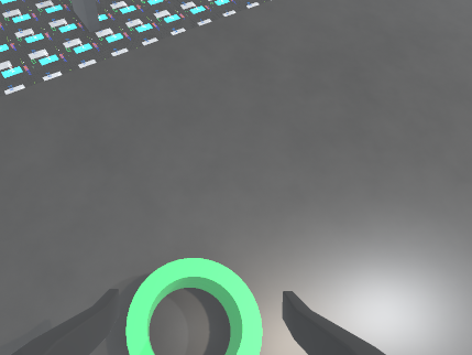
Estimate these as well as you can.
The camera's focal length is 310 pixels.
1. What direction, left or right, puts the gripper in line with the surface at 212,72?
right
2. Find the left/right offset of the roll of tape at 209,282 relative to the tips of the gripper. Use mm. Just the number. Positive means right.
+8
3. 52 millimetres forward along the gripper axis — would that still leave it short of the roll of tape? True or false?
true
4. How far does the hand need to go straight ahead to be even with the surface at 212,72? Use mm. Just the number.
319
